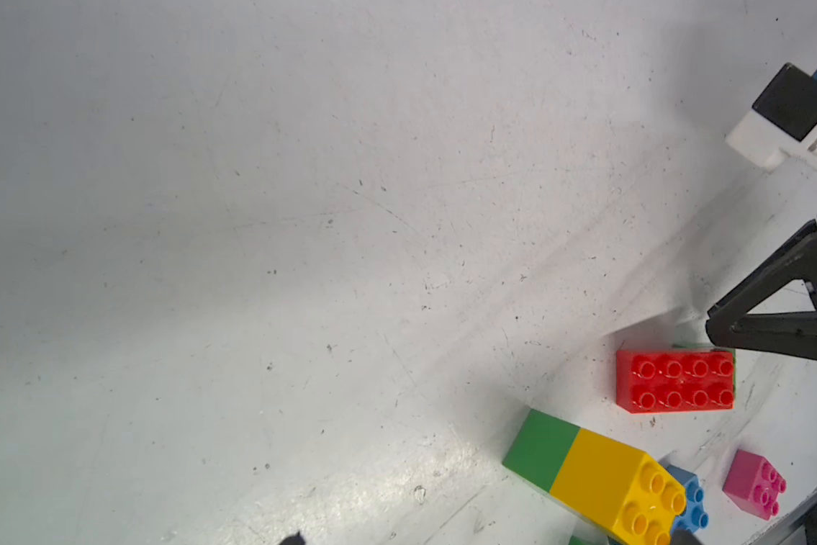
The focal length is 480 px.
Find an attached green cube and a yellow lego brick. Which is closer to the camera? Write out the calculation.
Attached green cube: at (547, 436), depth ≈ 23.6 cm
Yellow lego brick: at (614, 484), depth ≈ 19.4 cm
Comparison: 19.4 < 23.6
Closer: yellow lego brick
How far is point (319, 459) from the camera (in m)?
0.203
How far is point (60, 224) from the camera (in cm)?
16.0
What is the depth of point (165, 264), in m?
0.175
